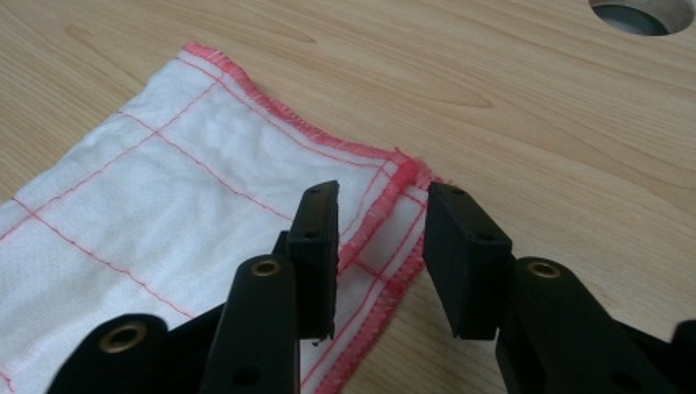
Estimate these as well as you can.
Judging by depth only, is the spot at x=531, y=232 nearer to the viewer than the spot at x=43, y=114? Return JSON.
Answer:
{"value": true}
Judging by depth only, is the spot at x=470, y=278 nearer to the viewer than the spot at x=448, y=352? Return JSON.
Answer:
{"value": true}
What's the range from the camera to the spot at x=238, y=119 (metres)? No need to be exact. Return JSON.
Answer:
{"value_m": 0.17}
